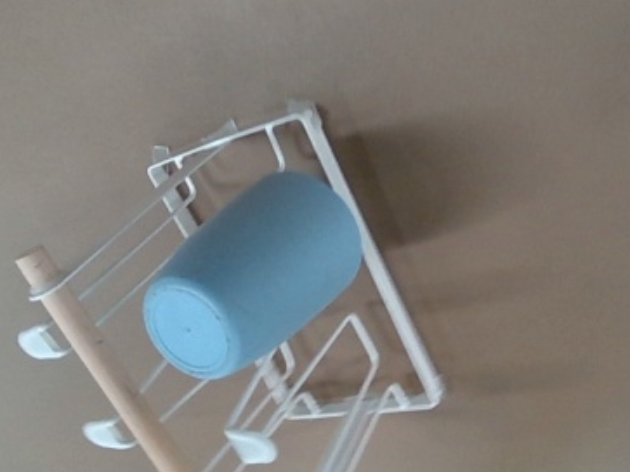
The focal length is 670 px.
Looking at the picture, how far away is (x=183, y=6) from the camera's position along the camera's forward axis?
40.4cm

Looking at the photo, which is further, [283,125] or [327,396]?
[327,396]

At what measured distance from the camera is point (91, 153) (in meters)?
0.493

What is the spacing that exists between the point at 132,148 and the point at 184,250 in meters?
0.197

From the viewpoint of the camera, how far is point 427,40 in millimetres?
357

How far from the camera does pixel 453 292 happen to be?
0.430 m

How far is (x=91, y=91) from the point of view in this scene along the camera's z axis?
1.522 ft

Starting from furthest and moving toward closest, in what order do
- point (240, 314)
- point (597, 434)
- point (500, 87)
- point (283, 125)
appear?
point (597, 434)
point (283, 125)
point (500, 87)
point (240, 314)

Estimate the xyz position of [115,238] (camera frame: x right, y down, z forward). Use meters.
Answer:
(-0.155, 0.002, 0.528)

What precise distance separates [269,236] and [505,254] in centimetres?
16.4

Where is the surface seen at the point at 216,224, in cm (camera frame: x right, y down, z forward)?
(-4.6, -0.5, 31.7)

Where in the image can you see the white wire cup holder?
(382, 295)

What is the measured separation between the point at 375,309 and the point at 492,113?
162 mm

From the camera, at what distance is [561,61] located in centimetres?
33.6

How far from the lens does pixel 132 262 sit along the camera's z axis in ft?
1.764

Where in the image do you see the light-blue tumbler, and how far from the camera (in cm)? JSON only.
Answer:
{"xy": [252, 275], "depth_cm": 29.5}

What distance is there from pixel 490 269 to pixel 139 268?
0.909 feet

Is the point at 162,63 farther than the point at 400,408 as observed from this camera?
No

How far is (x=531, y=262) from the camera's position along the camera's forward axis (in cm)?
39.8
